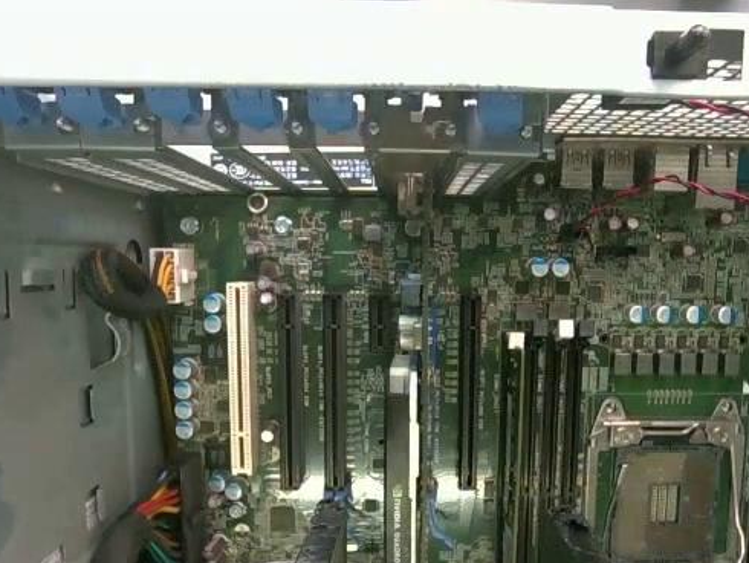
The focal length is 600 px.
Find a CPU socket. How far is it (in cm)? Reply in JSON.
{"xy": [664, 491], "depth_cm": 28.7}
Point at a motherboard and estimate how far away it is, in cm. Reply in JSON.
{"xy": [665, 270], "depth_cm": 27.6}
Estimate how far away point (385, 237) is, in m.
0.271
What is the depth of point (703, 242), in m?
0.275
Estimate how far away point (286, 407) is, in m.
0.276
